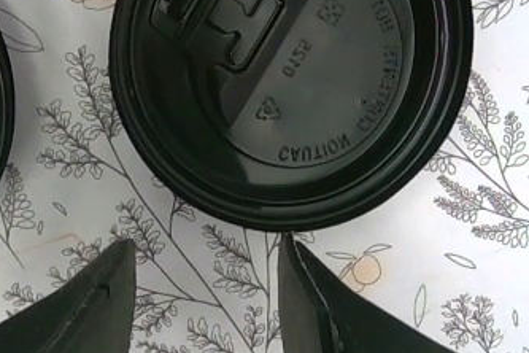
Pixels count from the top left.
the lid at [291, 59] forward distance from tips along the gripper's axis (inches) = 2
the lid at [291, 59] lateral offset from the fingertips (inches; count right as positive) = 1
